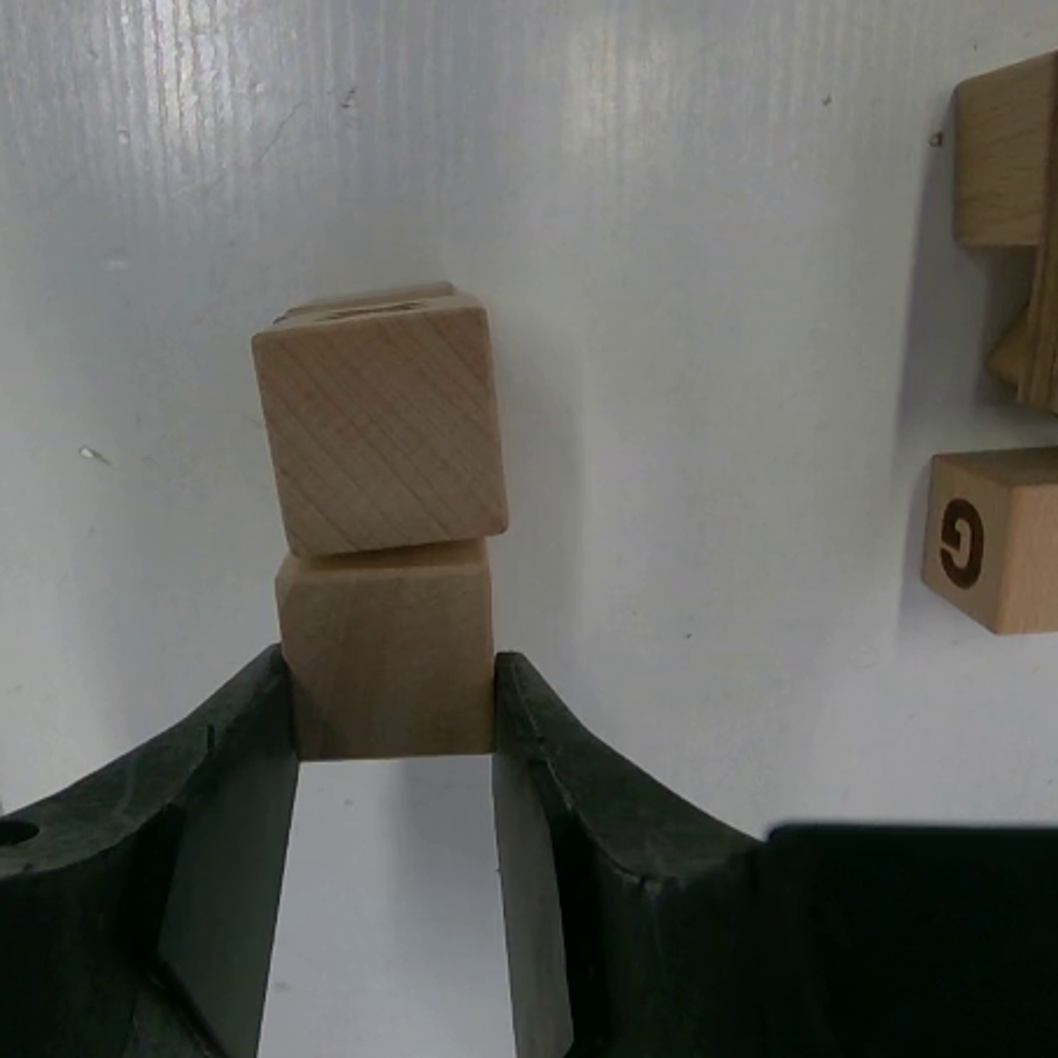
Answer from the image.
[request] Find the true width of the light-tan wood block.
a) 5.5 centimeters
b) 2.9 centimeters
c) 1.6 centimeters
[reply] b) 2.9 centimeters
[request] Please report the distance between the lens and the letter.
a) 16.8 centimeters
b) 9.1 centimeters
c) 2.6 centimeters
d) 4.9 centimeters
[reply] a) 16.8 centimeters
